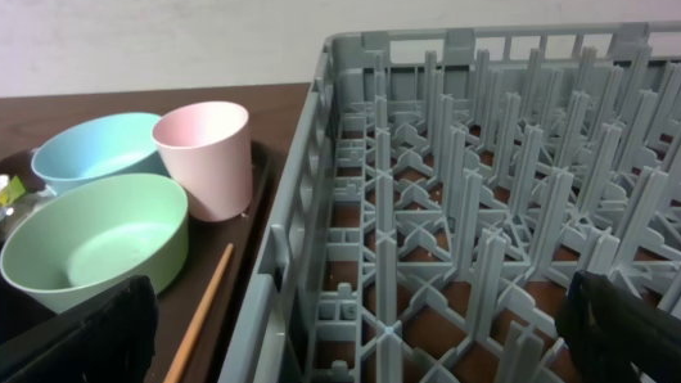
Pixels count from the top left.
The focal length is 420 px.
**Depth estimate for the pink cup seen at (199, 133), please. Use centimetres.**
About 36.1 cm.

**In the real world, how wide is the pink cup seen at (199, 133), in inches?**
It's about 2.6 in across.

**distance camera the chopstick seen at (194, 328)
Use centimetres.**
Looks like 26.5 cm.

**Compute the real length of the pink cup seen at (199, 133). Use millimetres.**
Roughly 100 mm.

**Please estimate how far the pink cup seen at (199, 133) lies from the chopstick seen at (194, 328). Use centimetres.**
About 16.5 cm apart.

